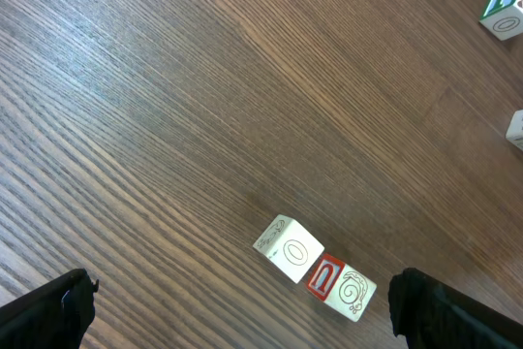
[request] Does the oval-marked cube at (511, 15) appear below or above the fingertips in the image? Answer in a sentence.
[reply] The oval-marked cube at (511, 15) appears above the fingertips in the image.
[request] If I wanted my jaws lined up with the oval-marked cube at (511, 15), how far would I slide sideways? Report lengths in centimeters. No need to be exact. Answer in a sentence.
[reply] It's 22 cm to the right.
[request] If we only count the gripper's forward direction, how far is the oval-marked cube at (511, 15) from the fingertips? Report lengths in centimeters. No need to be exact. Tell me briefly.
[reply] Around 22 cm to go.
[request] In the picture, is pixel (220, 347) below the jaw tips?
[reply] Yes.
